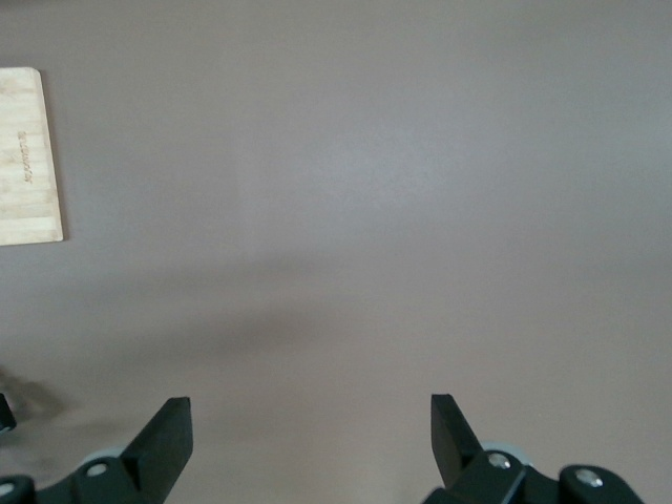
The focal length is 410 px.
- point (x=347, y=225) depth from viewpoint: 603 millimetres
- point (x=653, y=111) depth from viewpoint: 606 millimetres
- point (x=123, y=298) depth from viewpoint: 598 millimetres
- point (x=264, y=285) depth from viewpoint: 605 millimetres
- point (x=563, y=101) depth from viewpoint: 600 millimetres
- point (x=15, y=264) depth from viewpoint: 587 millimetres
